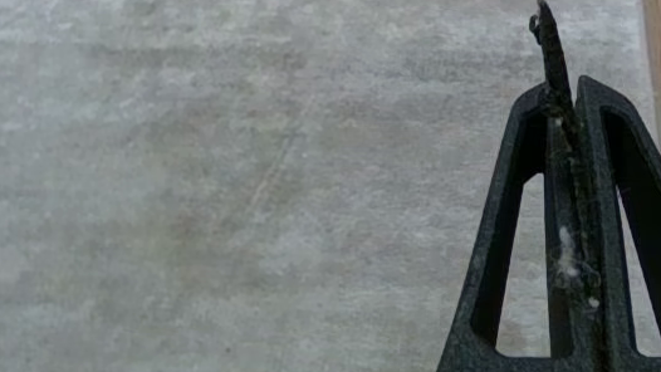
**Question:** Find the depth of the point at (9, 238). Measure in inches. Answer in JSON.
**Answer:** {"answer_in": 38.4}

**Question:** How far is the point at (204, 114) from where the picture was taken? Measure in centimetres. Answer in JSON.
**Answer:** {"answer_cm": 105.0}

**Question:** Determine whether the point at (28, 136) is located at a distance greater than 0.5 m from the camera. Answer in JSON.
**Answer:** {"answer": true}

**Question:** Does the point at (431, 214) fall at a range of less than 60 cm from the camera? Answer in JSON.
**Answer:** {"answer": false}

